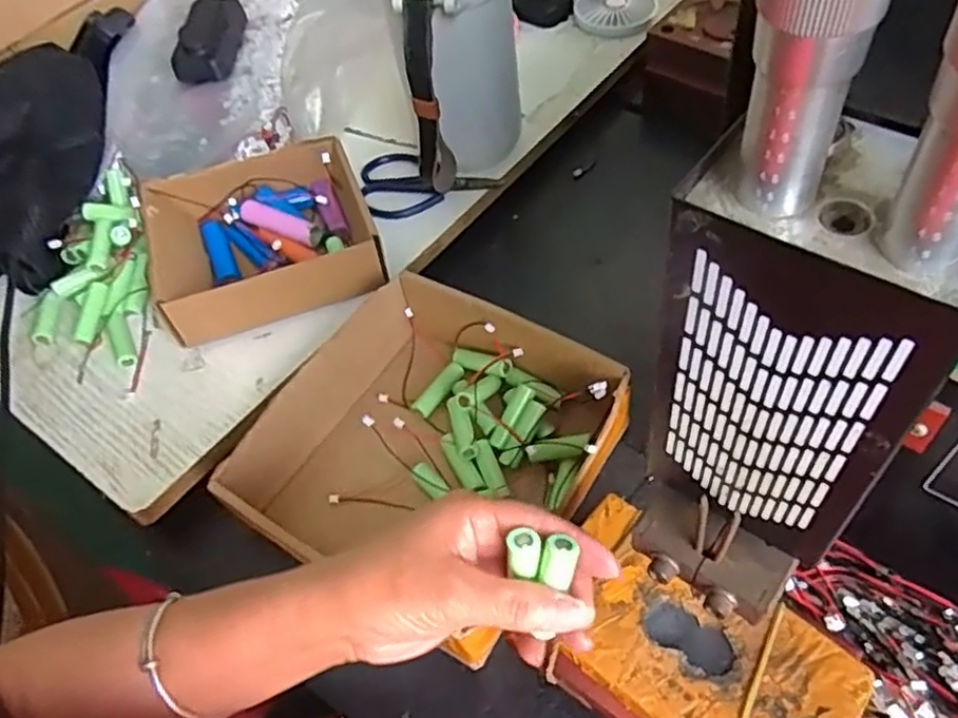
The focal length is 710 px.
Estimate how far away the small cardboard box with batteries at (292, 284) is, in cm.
55.2
